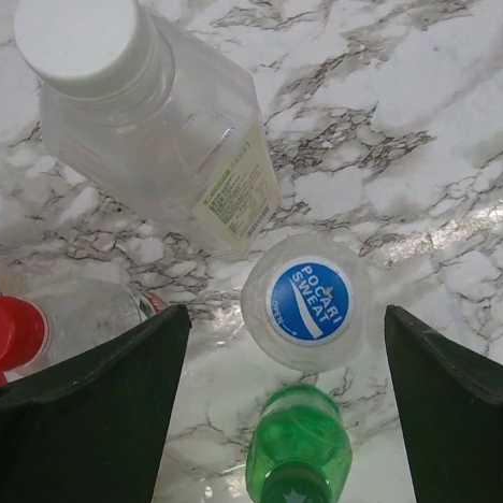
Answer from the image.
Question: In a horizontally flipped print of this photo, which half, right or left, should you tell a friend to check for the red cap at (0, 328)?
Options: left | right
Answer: right

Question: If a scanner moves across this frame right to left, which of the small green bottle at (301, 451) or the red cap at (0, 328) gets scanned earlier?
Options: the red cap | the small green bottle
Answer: the small green bottle

